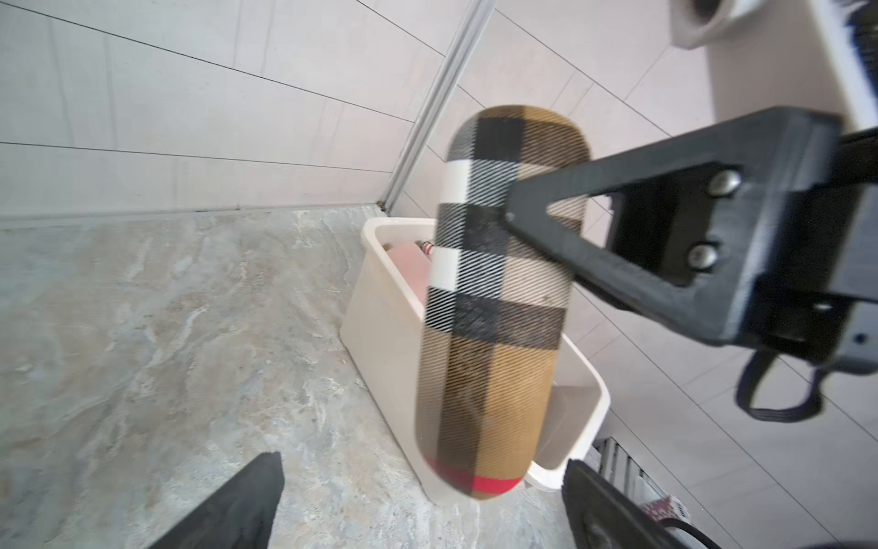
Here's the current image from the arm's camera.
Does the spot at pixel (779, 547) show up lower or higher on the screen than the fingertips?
Lower
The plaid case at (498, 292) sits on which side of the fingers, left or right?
Right
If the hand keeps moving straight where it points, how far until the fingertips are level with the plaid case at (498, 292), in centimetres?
3.9 centimetres
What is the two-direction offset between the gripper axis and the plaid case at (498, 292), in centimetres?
2.7 centimetres to the right / 3.5 centimetres up
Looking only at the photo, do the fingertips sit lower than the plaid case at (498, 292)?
Yes
